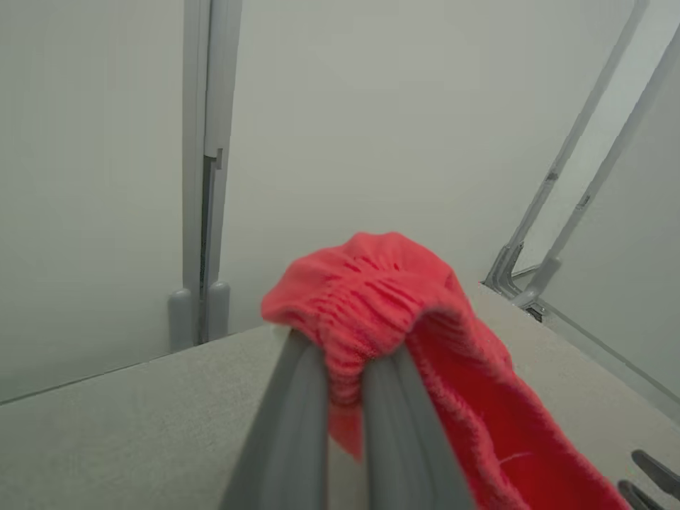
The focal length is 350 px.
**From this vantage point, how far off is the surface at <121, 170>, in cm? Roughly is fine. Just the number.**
47

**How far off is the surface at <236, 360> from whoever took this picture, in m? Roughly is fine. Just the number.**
0.39

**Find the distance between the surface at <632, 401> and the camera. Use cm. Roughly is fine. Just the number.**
46

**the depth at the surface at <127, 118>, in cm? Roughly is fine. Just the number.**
44

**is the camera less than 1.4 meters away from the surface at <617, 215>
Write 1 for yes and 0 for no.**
1

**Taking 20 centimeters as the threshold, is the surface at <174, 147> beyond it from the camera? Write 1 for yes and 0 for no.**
1

